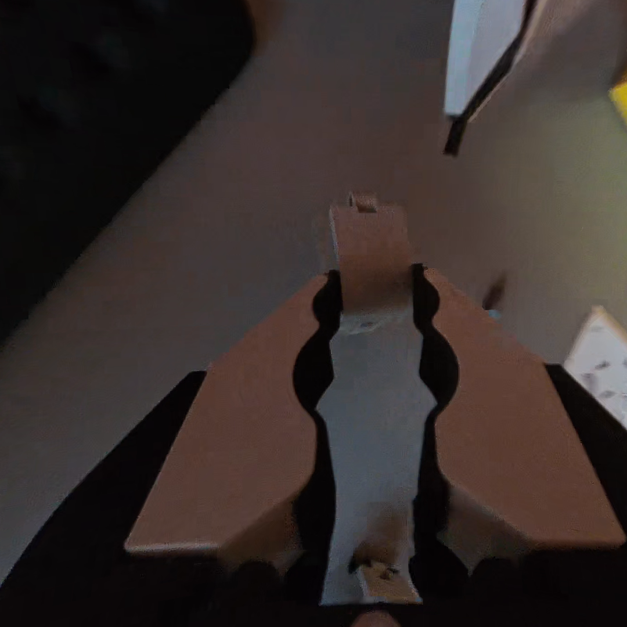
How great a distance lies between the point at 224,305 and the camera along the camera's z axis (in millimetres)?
180

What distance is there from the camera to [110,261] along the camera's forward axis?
0.552 feet

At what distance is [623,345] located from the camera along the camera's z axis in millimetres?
241

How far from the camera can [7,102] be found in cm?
14.0

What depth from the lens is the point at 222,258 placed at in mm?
178

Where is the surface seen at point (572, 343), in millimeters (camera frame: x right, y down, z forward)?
(139, 16, 231)

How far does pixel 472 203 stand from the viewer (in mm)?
207

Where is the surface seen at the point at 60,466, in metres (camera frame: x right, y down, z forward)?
(-0.081, 0.050, 0.169)

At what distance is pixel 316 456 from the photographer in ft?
0.25

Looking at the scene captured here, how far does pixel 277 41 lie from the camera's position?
0.18 metres

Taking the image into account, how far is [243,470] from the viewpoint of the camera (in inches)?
3.00

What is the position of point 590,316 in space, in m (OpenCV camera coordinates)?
(0.151, 0.002, 0.233)
